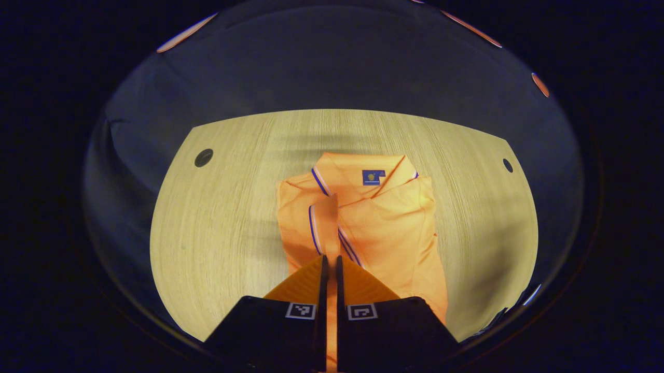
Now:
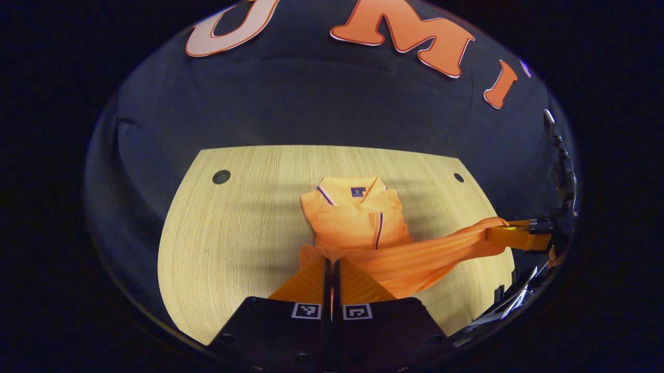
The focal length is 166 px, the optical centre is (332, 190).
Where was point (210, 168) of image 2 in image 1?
[196, 148]
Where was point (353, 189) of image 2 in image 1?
[365, 173]
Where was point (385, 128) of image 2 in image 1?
[417, 85]
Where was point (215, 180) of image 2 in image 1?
[197, 162]
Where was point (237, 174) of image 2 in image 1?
[219, 153]
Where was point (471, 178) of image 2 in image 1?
[520, 168]
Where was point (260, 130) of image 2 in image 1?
[247, 96]
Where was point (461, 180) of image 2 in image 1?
[511, 170]
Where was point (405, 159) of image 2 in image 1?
[446, 132]
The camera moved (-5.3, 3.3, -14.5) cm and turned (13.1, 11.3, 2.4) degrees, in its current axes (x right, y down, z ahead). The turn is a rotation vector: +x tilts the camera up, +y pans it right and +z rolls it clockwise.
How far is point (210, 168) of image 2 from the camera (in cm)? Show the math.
Same point in image 1: (196, 148)
Lens distortion: too large to triangulate
Estimated depth ≈ 42.3 cm
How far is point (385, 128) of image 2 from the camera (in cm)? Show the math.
Same point in image 1: (417, 85)
Lens distortion: too large to triangulate
Estimated depth ≈ 46.9 cm
